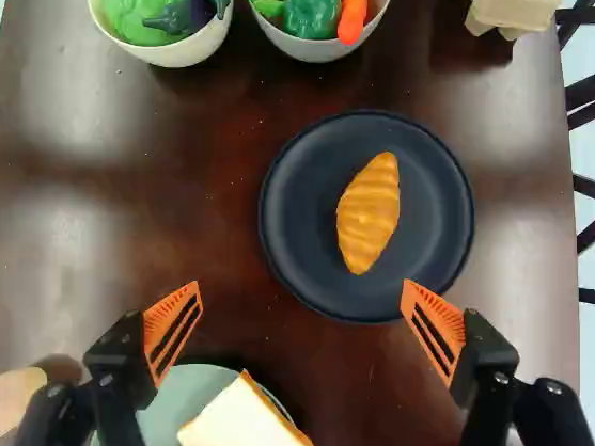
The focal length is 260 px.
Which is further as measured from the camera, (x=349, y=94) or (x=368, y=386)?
(x=349, y=94)

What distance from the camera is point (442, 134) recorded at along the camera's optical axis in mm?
329

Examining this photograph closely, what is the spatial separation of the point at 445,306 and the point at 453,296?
199 mm

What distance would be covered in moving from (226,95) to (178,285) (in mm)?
253

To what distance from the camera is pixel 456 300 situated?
302mm

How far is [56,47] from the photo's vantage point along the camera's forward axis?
359mm

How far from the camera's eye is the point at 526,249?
1.009 ft

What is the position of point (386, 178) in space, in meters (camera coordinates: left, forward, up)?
(-0.098, 0.282, 0.049)

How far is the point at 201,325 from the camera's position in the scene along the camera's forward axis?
1.011ft

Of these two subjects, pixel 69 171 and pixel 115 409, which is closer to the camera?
pixel 115 409

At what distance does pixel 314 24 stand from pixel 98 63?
299mm

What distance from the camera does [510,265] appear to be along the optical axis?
1.003 feet

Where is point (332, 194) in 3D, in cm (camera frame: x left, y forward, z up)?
(-4.4, 31.8, 3.5)

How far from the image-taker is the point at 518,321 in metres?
0.297

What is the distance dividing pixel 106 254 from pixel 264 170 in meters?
0.228

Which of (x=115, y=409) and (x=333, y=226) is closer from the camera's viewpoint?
(x=115, y=409)

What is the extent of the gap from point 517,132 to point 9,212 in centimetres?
67.6

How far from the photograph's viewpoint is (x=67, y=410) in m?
0.095

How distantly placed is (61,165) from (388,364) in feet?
1.607

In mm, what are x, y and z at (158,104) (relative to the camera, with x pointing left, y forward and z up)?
(184, 345, 157)

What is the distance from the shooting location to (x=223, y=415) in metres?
0.262
